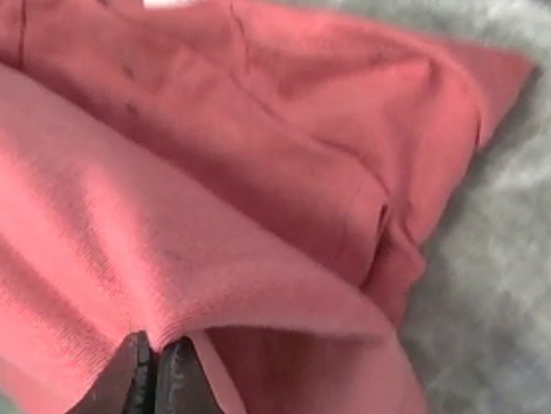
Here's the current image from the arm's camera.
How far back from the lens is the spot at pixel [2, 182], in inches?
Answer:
6.9
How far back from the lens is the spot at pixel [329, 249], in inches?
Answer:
10.2
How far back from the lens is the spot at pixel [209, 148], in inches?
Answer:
11.2
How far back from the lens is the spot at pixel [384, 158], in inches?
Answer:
9.7
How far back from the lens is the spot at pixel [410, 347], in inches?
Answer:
10.5
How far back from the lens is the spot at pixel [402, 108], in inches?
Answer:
9.6
